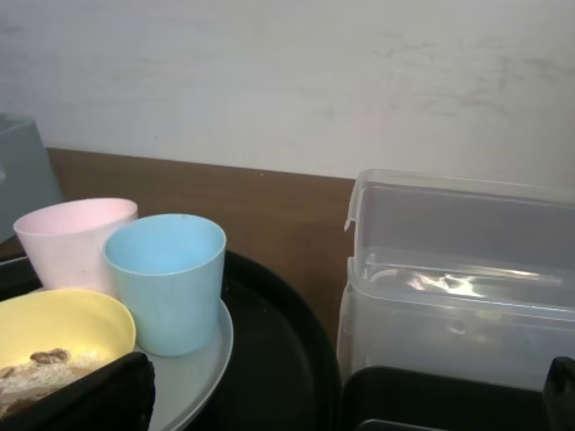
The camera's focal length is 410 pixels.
Question: Before grasping the yellow bowl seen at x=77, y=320, should you move the gripper right?
Answer: No

Question: Tell me the sideways offset of the pink cup seen at x=77, y=233 relative to the end effector.
Answer: It's 6.9 inches left.

Question: how far is the blue cup seen at x=164, y=252 in front of gripper along the direction its pointing
Answer: The blue cup seen at x=164, y=252 is 7.6 inches ahead.

Question: Along the tool's pointing axis, how far past the tip is the yellow bowl?
Answer: Around 5.7 inches to go.

Question: To center the gripper on the blue cup seen at x=164, y=252, go left or right?
Answer: Left, no doubt.

Question: How far in the gripper's pointing direction does the pink cup seen at x=77, y=233 lie beyond the fingertips?
Answer: Close to 6.4 inches.

